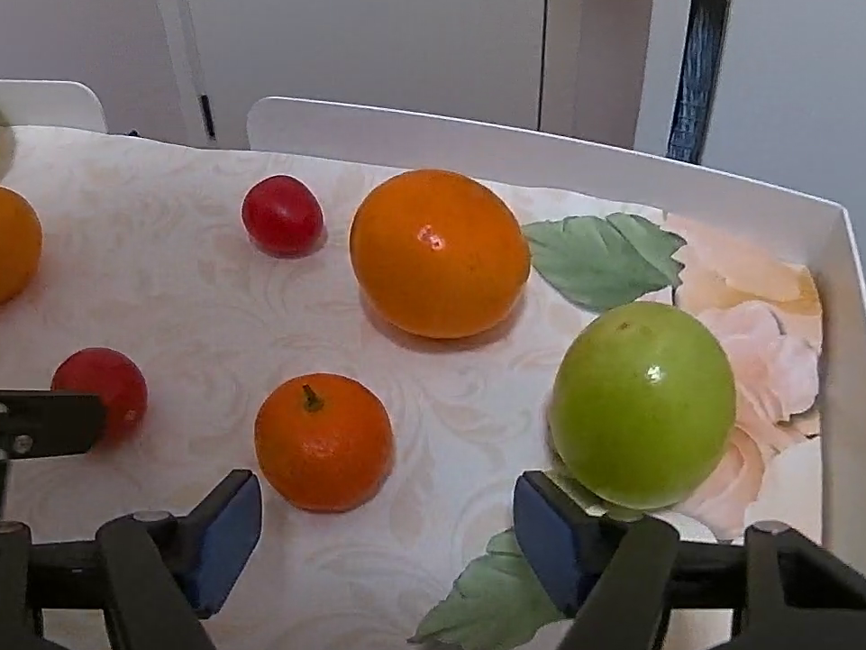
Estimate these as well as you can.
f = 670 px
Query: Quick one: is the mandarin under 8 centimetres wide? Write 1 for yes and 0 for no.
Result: 1
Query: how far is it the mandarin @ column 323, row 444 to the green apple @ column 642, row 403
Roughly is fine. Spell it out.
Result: Eight centimetres.
